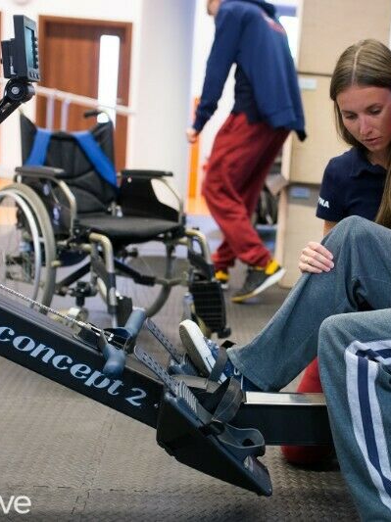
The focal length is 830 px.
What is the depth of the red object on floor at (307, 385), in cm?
203.9
